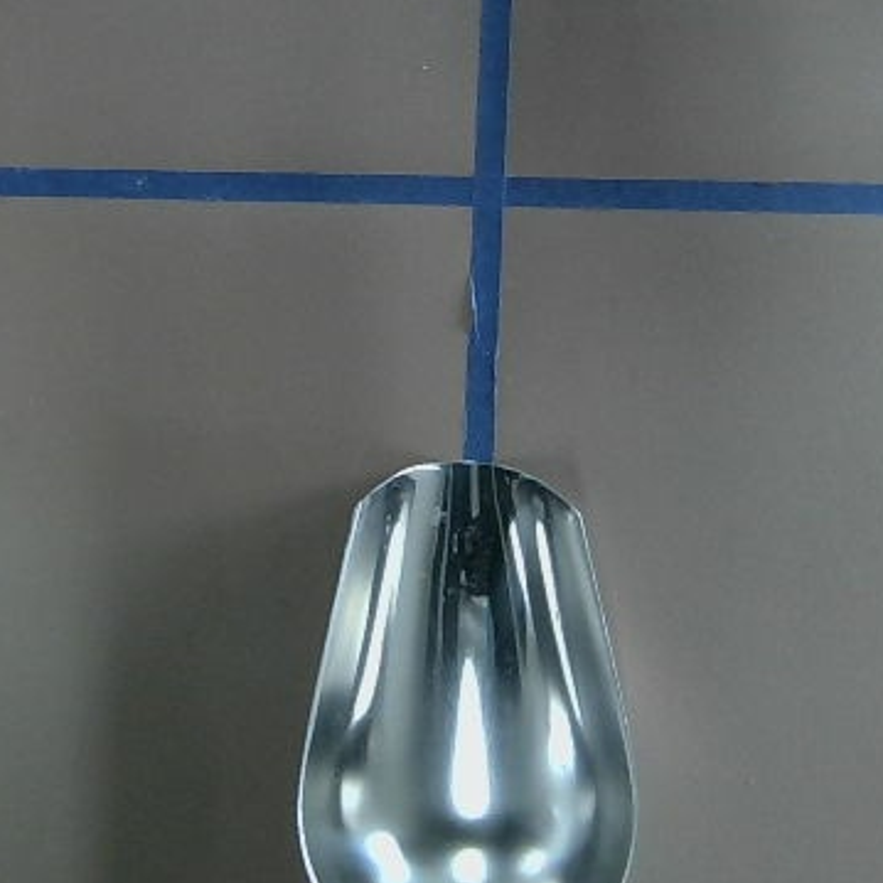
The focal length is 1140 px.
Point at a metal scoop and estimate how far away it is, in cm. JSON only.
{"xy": [466, 780], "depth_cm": 34.1}
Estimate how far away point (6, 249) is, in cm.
39.3
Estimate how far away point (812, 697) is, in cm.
36.1
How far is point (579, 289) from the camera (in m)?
0.37
